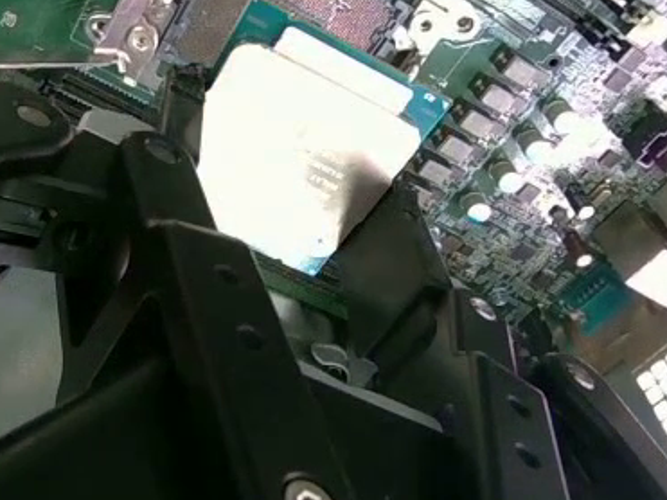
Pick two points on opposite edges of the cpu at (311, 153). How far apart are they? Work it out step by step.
True span ≈ 4.4 cm
Edge pixels: (206, 93), (381, 193)
Span in pixels = √((381 - 206)² + (193 - 93)²) = 202 px
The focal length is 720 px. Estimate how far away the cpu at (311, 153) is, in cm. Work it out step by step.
Distance from the camera = focal length · true span / span in pixels = 720 · 4.4 / 202 = 15.7 cm
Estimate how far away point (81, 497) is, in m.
0.063
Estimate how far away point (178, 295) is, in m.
0.083
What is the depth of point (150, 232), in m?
0.094
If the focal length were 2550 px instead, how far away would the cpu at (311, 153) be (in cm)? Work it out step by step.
Distance from the camera = focal length · true span / span in pixels = 2550 · 4.4 / 202 = 55.5 cm
